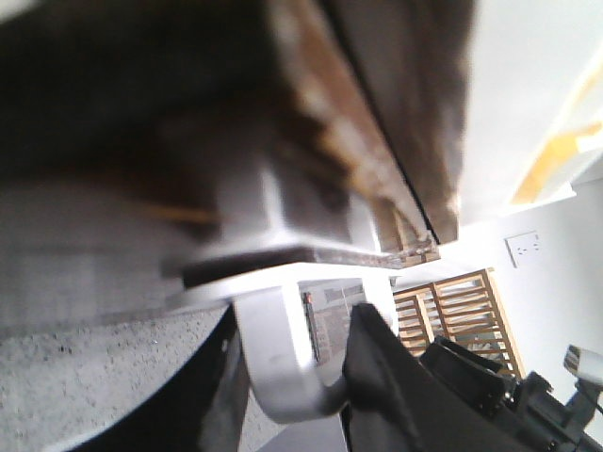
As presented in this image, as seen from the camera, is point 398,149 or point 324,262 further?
point 324,262

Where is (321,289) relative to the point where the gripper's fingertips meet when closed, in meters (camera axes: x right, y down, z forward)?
(0.007, -0.007, 0.028)

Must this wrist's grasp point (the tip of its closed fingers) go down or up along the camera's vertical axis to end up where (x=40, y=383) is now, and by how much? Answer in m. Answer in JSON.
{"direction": "down", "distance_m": 0.053}

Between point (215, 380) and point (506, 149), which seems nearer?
point (215, 380)

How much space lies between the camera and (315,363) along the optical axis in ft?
0.307

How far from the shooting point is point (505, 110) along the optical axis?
93 millimetres

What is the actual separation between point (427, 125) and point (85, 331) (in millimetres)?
244

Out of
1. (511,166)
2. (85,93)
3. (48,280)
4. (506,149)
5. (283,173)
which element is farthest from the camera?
(511,166)

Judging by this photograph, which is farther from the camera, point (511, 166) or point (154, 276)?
point (511, 166)

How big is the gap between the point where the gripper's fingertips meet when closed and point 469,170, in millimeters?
66

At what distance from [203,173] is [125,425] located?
37 mm

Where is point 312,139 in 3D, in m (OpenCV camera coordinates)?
(0.001, -0.010, 0.066)

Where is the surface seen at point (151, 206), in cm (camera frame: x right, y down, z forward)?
(-2.3, 0.0, 7.0)

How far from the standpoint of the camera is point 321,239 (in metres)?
0.115

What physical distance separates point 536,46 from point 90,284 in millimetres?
102

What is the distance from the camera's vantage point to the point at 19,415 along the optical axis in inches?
8.34

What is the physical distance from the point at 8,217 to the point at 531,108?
97 mm

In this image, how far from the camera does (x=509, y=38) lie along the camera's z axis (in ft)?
0.207

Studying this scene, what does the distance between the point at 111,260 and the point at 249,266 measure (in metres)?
0.034

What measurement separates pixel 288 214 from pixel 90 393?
22.4 centimetres

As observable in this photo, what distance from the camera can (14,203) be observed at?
0.060 metres

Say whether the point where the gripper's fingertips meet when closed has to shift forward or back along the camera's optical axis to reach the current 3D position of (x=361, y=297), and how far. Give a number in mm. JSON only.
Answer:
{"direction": "forward", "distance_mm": 57}

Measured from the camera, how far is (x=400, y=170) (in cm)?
10.0

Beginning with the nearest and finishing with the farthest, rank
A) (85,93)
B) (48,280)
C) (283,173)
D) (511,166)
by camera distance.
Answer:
(85,93)
(283,173)
(48,280)
(511,166)

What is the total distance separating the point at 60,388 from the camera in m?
0.238

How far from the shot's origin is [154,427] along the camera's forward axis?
0.066m

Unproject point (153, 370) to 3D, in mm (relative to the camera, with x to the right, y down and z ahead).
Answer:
(-99, 109, 311)
